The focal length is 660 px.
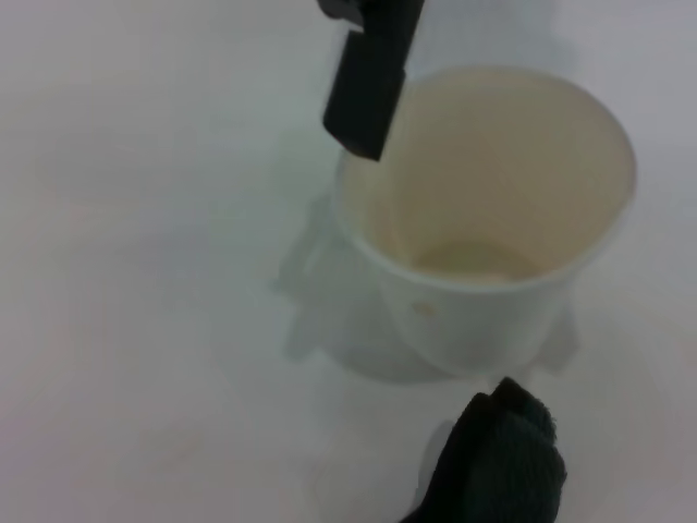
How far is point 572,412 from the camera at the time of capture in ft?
0.71

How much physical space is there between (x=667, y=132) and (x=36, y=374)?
26.3 centimetres

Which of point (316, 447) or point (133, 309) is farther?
point (133, 309)

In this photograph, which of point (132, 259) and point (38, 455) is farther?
point (132, 259)

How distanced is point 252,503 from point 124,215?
0.14 m

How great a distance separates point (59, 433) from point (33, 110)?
170mm

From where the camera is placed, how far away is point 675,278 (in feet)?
0.77

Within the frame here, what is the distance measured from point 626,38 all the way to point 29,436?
11.56 inches

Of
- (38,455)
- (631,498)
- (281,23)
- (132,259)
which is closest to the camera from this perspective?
(631,498)

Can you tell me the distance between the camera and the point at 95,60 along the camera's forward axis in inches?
13.44

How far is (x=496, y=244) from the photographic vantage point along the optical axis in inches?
9.69

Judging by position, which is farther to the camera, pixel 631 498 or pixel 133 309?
pixel 133 309

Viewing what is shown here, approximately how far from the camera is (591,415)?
216 millimetres

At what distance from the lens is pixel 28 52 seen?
35.2 centimetres

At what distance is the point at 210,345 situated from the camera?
0.814 ft

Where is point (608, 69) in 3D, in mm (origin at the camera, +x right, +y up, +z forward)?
(116, 85, 290)

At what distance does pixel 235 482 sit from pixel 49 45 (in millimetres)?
258

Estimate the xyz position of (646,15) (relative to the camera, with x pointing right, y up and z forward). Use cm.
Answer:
(13.8, 11.3, 30.3)

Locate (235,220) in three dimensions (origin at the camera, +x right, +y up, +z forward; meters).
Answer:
(-0.044, 0.018, 0.276)

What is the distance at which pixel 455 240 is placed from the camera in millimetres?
249

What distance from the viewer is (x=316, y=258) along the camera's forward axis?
26.1 cm

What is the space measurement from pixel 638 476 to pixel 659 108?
0.15 m

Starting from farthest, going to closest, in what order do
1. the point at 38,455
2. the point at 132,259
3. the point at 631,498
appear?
1. the point at 132,259
2. the point at 38,455
3. the point at 631,498
